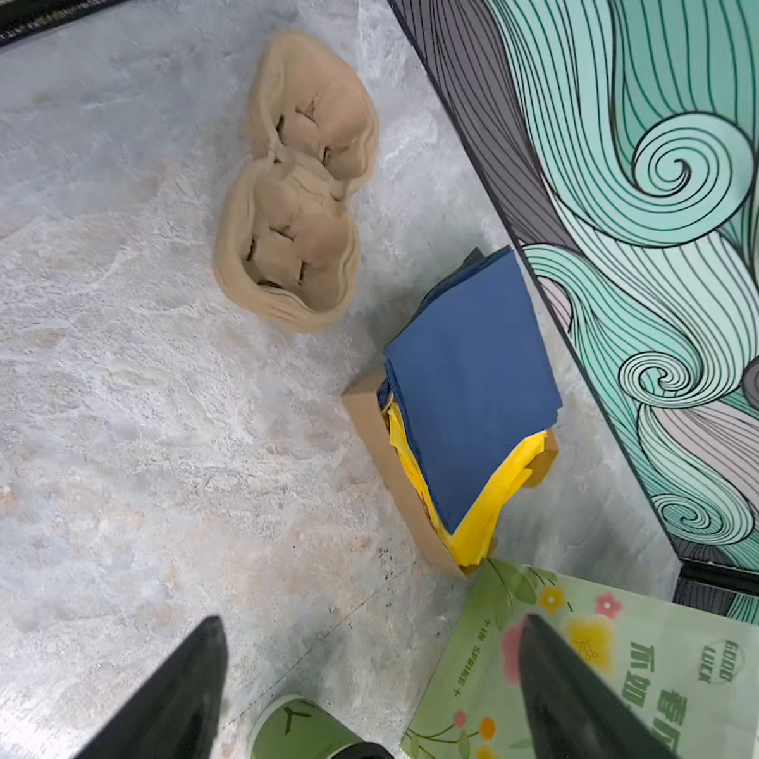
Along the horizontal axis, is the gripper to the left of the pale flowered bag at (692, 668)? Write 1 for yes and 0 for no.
1

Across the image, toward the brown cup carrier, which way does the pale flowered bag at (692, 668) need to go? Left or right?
left

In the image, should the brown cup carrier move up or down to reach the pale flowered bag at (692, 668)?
down

